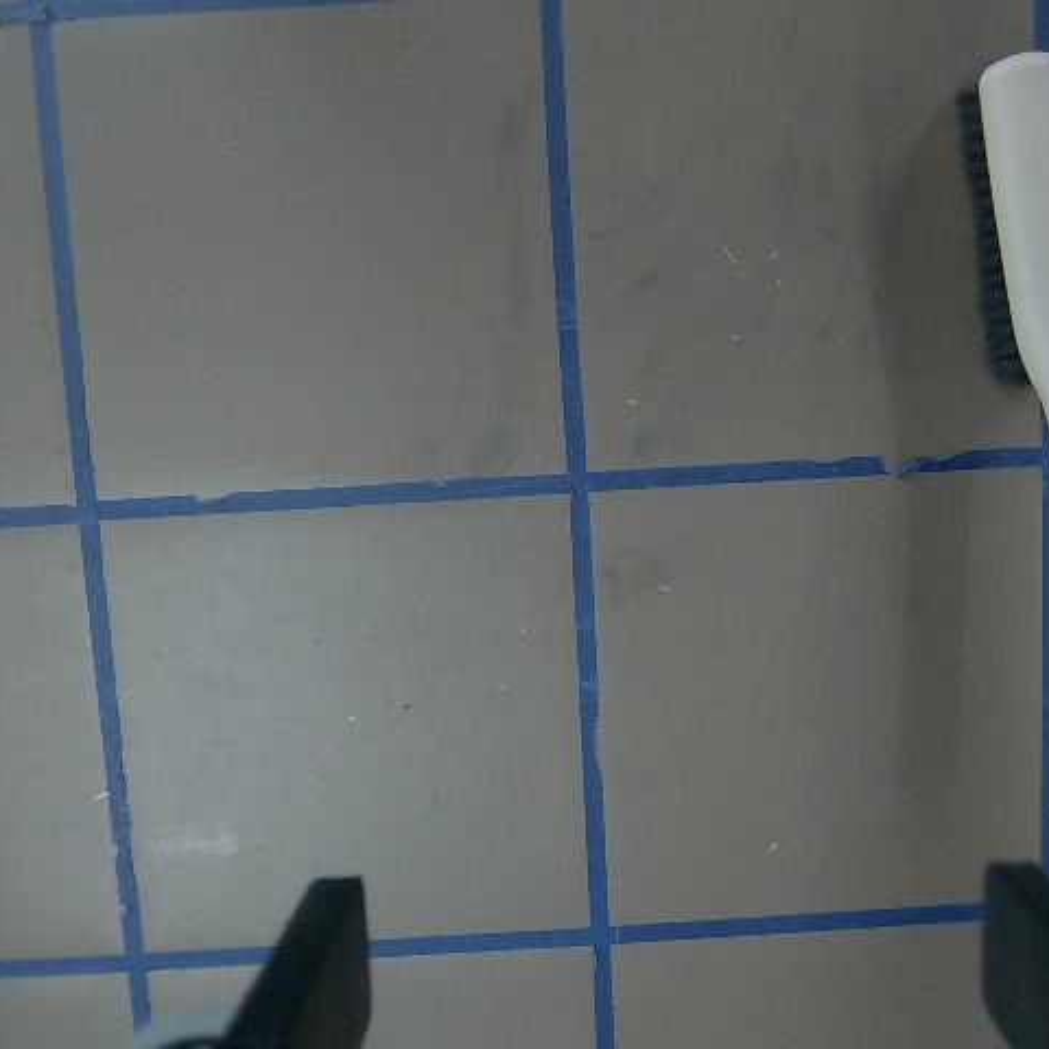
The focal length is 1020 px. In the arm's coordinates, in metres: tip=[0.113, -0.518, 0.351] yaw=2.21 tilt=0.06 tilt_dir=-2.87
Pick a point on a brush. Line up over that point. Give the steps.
Brush: at (1041, 311)
Going straight down, the gripper lands at: (607, 608)
Gap right in the image ≈ 0.193 m
Gap up in the image ≈ 0.136 m
Image right, in the arm's axes = (cos(yaw), sin(yaw)) = (cos(2.21), sin(2.21)) = (-0.597, 0.803)
Image up, in the arm's axes = (-sin(yaw), cos(yaw)) = (-0.803, -0.597)
Move = gap right · image right + gap up · image up = 0.193 · (-0.597, 0.803) + 0.136 · (-0.803, -0.597) = (-0.224, 0.074) m
New position = tip + move = (0.113, -0.518) + (-0.224, 0.074) = (-0.111, -0.444) m
Length of the move = √((-0.224)² + 0.074²) = 0.236 m
Lined up already (within 0.02 m)? 0.236 ≥ 0.02, so no
